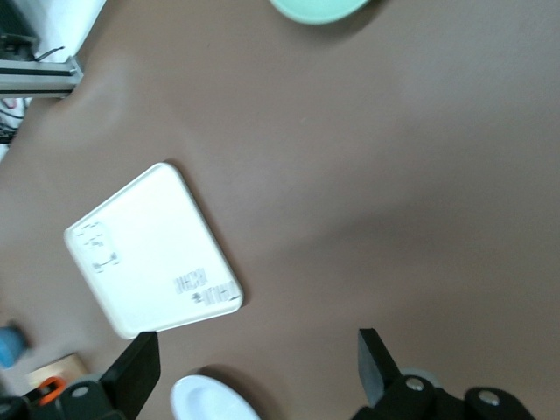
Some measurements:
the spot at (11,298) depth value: 983 millimeters
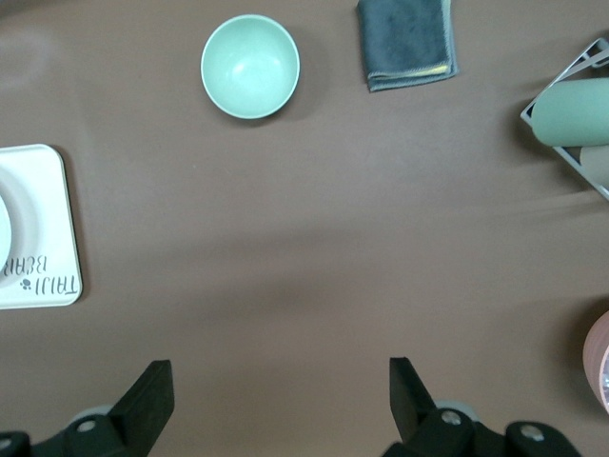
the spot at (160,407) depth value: 136 millimeters
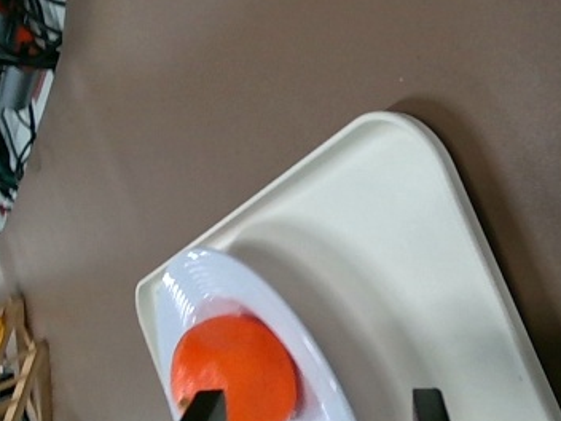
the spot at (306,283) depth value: 329 millimeters
